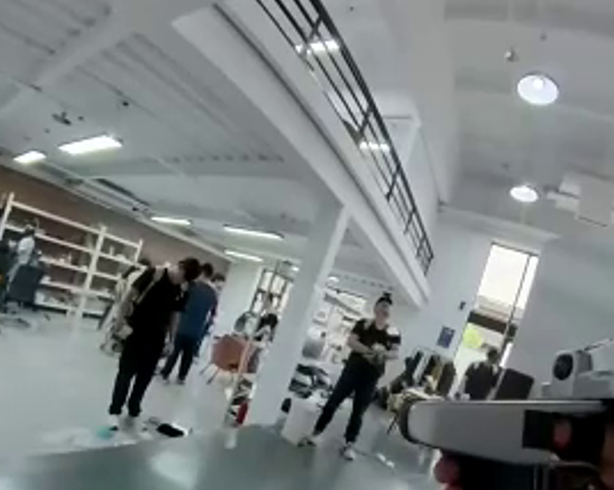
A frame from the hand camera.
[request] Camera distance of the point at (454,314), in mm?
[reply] 7404
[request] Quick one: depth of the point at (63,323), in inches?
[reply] 204.1
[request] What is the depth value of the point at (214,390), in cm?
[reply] 466.6
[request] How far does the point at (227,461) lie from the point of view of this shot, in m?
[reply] 2.070
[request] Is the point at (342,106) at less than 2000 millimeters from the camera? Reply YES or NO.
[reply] NO.
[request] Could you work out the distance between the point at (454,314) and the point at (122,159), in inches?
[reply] 278.0
